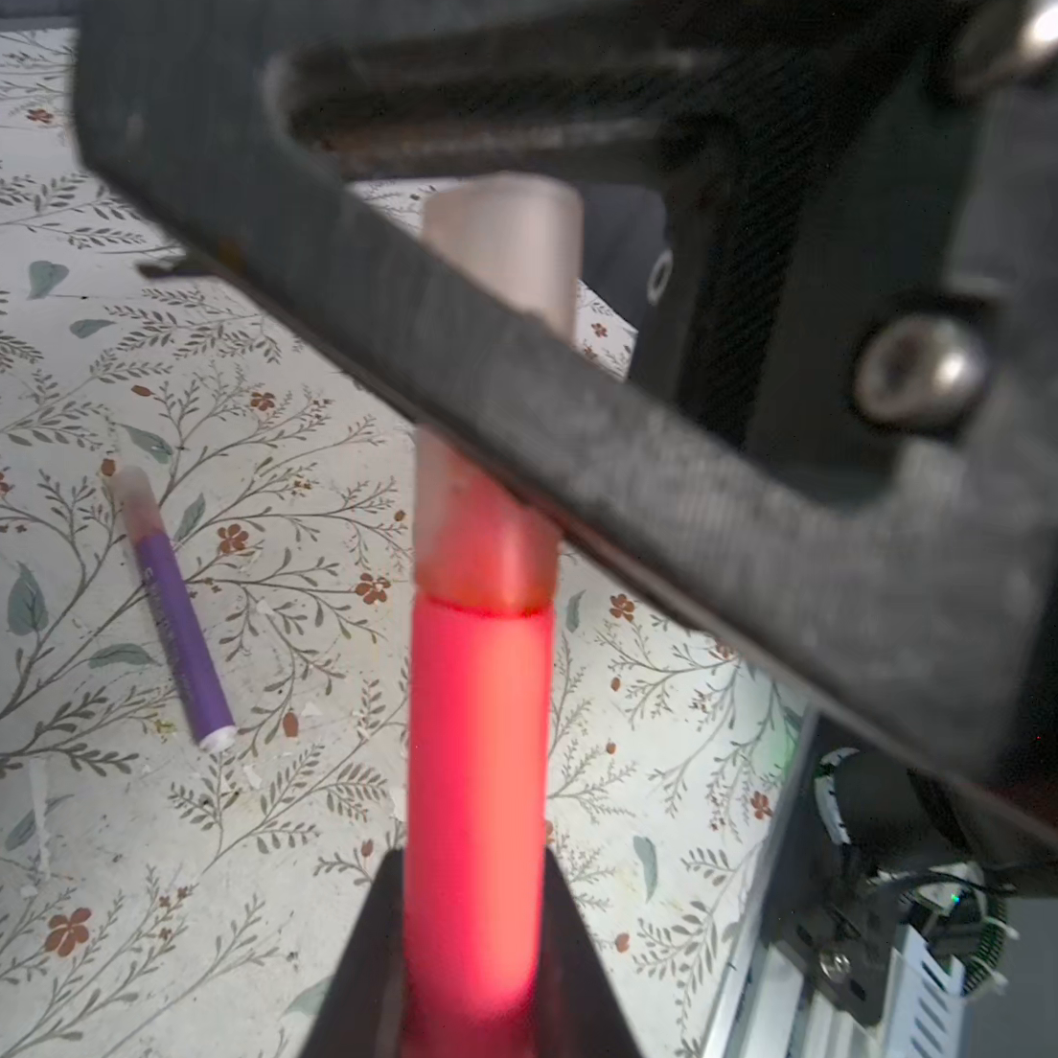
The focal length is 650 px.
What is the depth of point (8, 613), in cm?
27.2
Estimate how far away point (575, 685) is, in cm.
36.5
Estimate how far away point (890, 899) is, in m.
0.363
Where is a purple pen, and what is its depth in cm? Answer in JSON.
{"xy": [190, 660], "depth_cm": 27.9}
